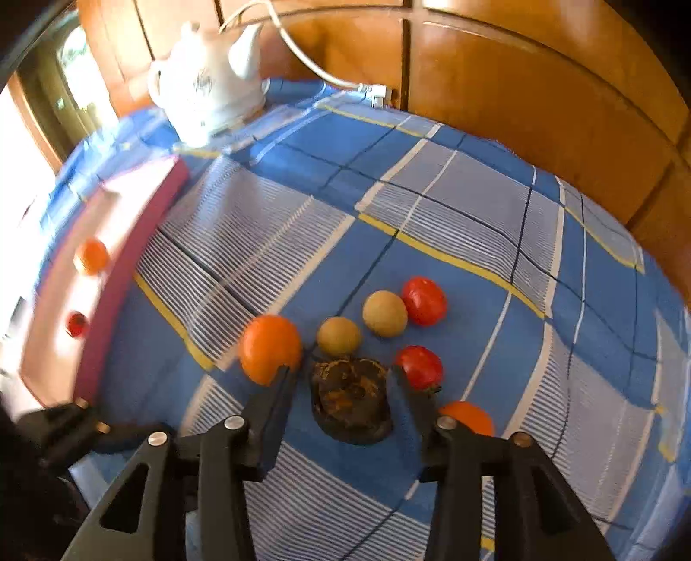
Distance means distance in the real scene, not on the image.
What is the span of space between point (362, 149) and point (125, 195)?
0.322 meters

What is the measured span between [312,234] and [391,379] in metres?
0.128

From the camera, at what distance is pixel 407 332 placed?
0.520ft

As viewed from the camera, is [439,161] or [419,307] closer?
[419,307]

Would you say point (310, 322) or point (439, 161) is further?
point (439, 161)

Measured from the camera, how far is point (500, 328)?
149 millimetres

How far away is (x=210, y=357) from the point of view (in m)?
0.155

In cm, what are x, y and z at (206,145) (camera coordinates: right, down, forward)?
(-18.2, -21.2, 28.2)

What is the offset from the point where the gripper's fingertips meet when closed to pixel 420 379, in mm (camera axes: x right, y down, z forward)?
(40, 4, -2)

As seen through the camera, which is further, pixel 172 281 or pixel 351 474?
pixel 172 281

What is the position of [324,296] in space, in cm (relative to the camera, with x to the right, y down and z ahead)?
(-1.0, -0.3, 17.3)

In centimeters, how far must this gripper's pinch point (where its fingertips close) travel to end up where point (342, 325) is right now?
2.9

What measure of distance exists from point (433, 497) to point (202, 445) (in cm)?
12.5

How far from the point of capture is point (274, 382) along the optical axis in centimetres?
10.0

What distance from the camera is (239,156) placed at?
0.246m

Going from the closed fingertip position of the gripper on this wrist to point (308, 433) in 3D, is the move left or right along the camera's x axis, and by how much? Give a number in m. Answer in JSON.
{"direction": "left", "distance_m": 0.019}

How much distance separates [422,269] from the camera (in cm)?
17.6

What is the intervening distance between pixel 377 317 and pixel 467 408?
7.0 centimetres

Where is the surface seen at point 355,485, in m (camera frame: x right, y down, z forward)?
(0.008, 0.099, 0.118)

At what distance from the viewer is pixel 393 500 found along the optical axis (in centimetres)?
11.2

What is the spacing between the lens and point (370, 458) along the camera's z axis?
126mm

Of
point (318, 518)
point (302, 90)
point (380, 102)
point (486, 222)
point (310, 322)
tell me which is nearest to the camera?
point (318, 518)

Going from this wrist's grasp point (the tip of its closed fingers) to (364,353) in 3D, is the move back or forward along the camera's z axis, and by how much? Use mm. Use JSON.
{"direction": "forward", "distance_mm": 25}

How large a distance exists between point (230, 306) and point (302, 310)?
0.051m

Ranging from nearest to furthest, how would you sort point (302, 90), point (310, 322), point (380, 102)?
1. point (310, 322)
2. point (380, 102)
3. point (302, 90)

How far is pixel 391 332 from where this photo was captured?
0.149 m

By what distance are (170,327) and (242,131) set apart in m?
0.275
